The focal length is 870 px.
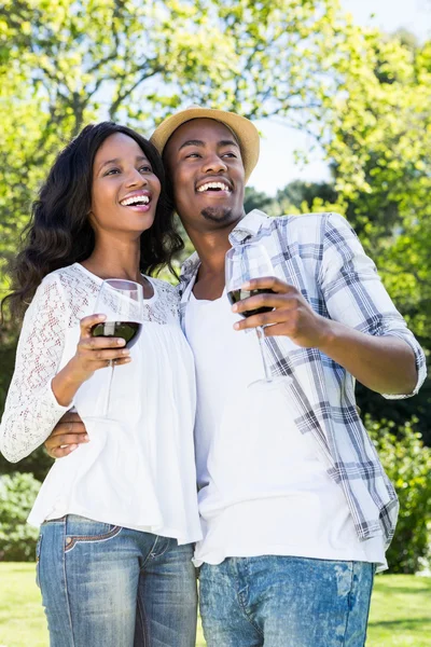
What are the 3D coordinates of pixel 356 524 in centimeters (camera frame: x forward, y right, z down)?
(286, 46, 66)

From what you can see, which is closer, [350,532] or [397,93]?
[350,532]

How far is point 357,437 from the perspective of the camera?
3.03m

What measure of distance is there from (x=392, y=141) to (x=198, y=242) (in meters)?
15.4

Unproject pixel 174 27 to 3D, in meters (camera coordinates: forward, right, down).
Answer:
(12.71, -0.60, -4.30)

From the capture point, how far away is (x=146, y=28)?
12.7 m

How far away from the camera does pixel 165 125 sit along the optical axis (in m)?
3.94

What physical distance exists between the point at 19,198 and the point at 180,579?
1120 cm

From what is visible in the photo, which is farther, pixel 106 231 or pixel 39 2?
pixel 39 2

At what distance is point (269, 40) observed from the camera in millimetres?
13188

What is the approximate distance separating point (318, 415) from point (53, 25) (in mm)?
10627

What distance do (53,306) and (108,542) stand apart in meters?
0.86

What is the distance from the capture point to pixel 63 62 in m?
12.6

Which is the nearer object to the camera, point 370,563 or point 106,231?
point 370,563

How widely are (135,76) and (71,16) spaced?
125 cm

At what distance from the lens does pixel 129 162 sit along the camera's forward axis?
3586mm

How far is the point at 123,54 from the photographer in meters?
13.0

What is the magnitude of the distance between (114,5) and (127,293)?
36.1 feet

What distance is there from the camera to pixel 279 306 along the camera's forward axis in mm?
2334

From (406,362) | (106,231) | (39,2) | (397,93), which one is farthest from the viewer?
(397,93)

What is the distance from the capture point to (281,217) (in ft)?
11.0

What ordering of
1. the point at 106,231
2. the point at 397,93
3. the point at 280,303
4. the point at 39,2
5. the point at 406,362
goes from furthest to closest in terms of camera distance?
the point at 397,93
the point at 39,2
the point at 106,231
the point at 406,362
the point at 280,303

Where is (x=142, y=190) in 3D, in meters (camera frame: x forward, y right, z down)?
(3.51, -0.29, -0.53)
